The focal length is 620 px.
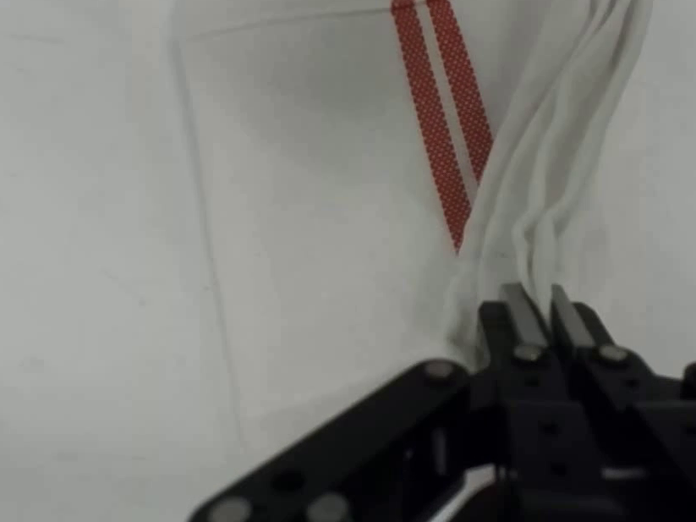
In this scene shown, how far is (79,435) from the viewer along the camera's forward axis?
22.5 cm

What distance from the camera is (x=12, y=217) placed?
0.211 meters

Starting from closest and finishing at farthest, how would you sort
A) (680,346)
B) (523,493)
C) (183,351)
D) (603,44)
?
(523,493)
(603,44)
(183,351)
(680,346)

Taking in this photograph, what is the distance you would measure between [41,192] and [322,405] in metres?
0.120

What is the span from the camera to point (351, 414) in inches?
4.30

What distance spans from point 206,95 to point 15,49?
0.186 ft

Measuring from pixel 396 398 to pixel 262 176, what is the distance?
12.9 cm

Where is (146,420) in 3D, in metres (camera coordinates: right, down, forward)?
(-0.070, 0.056, 0.228)

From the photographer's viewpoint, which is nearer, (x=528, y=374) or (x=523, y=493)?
(x=523, y=493)

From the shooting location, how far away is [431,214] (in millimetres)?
236

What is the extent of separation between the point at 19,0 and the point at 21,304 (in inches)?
3.74

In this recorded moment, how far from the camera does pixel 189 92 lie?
0.215m

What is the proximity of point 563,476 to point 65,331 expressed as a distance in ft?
0.598

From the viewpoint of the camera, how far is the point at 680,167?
0.836ft

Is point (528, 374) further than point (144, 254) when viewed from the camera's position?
No

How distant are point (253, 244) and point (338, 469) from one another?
139mm

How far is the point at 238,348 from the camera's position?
230 millimetres

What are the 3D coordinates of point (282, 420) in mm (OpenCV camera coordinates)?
(-24, 60, 237)

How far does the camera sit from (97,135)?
0.212 meters

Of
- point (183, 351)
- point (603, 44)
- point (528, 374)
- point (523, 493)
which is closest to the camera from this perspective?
point (523, 493)

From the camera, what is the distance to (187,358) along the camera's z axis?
22.7 cm

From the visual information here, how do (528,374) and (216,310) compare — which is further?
(216,310)

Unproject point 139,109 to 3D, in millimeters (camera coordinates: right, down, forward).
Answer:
(-68, -50, 213)
